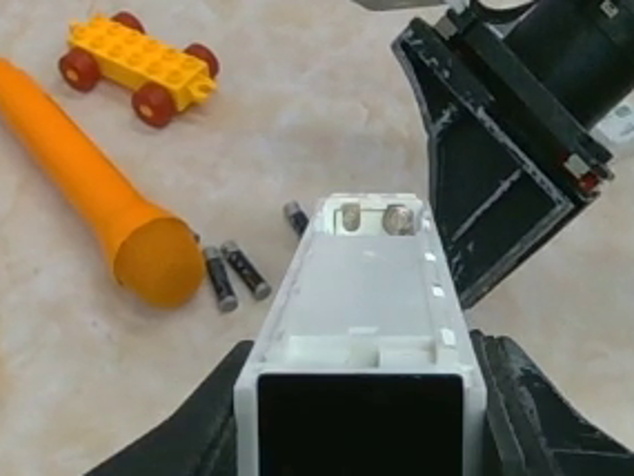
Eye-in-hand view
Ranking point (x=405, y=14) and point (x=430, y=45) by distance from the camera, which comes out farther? point (x=405, y=14)
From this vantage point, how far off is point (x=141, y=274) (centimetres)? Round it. approximately 53 cm
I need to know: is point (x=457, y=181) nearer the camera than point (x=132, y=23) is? yep
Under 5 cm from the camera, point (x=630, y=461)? nope
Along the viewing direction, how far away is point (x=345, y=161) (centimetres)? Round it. approximately 62 cm
